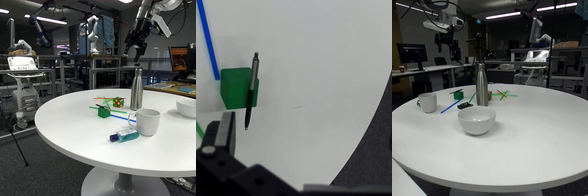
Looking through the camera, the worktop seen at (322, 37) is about 50.2 centimetres away.
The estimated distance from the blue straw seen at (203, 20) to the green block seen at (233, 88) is 11.0 centimetres.
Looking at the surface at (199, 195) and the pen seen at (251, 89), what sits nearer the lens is the surface at (199, 195).
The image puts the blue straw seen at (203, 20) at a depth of 39.6 centimetres.
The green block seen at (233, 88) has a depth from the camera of 42.8 centimetres.
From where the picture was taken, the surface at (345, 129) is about 64.8 centimetres away.
